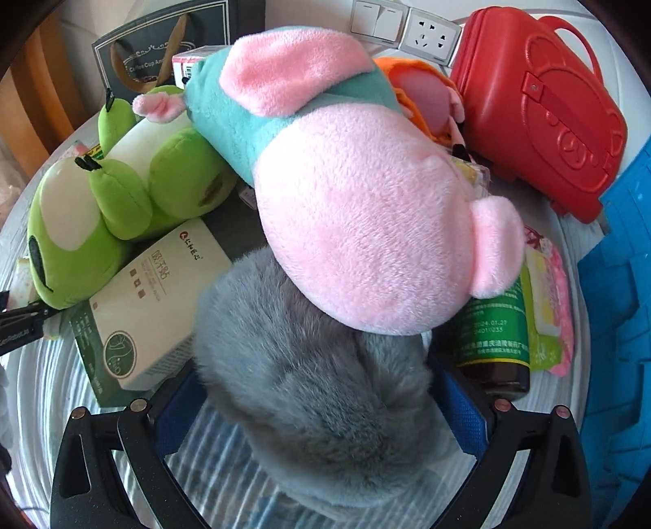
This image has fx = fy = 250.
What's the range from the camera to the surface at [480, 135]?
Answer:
7.4 inches
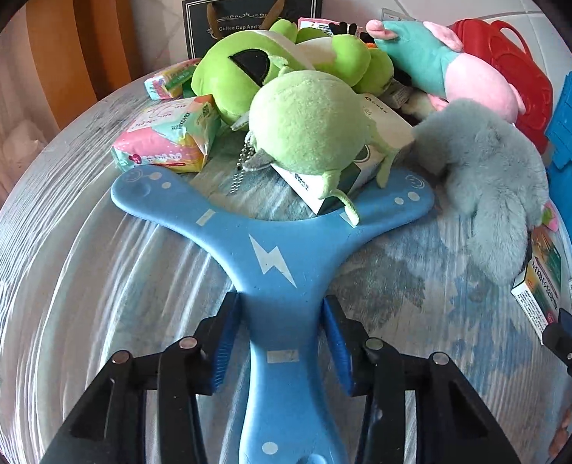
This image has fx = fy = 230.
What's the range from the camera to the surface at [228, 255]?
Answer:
5.0 inches
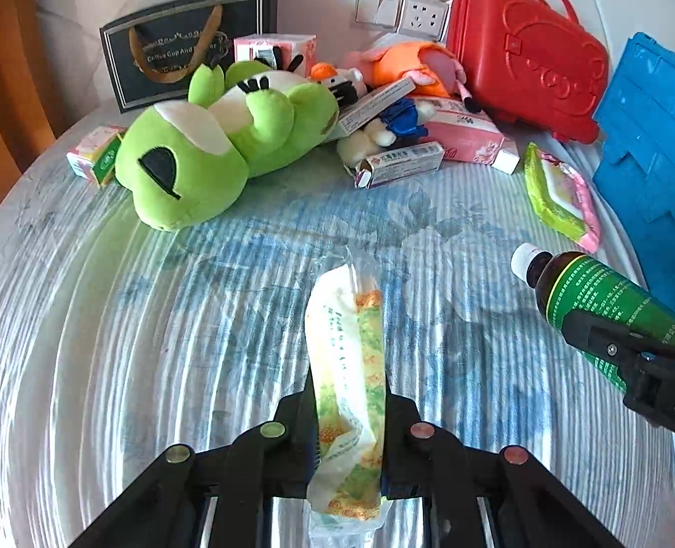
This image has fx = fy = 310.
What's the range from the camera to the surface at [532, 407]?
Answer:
7.3 inches
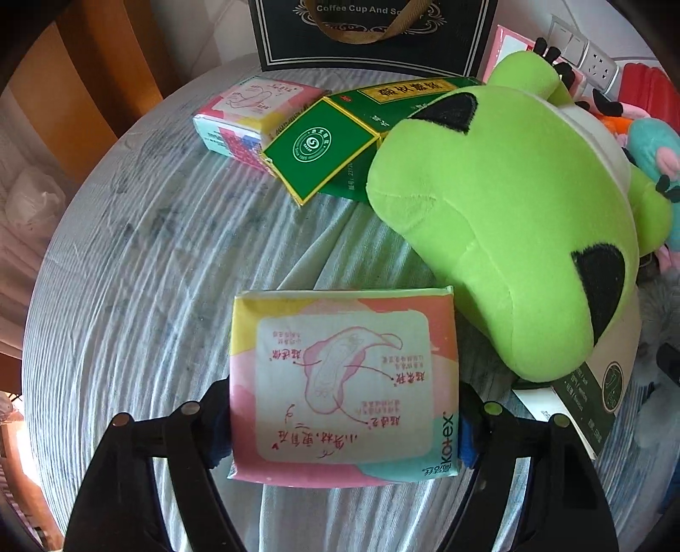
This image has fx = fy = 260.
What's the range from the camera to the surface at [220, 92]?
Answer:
8.9 inches
